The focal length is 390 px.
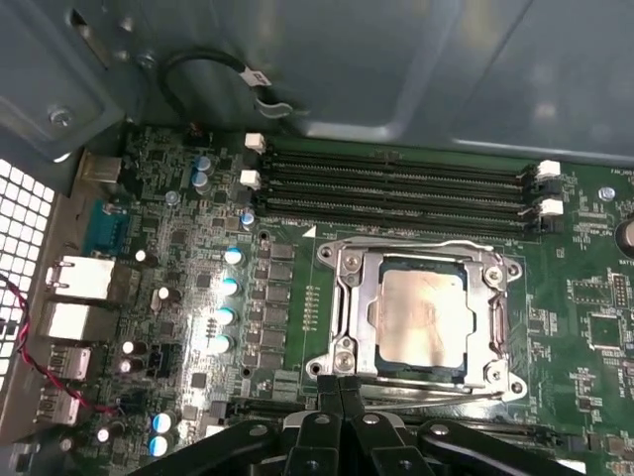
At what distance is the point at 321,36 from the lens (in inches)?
5.83

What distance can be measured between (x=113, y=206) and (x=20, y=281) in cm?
6.0

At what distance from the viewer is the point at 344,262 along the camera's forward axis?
19.0 centimetres

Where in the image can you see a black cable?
(210, 56)

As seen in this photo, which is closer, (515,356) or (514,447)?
(514,447)

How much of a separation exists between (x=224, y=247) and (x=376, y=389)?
0.10 metres

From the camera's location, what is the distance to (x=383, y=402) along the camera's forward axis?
0.579ft

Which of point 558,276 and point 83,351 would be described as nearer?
point 83,351

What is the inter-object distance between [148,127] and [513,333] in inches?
8.52

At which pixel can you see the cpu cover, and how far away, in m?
[349,298], 0.186 m

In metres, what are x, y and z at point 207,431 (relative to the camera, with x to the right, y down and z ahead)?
(-0.045, 0.080, 0.165)

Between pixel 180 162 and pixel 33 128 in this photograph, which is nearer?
pixel 33 128

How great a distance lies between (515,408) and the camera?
7.07 inches

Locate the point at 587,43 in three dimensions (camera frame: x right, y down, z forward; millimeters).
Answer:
(96, -70, 136)

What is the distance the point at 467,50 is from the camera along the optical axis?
14.5 cm

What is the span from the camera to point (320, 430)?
0.10 meters

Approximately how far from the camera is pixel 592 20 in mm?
127

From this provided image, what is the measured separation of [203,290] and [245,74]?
10.1 cm

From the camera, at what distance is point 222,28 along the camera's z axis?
148 millimetres
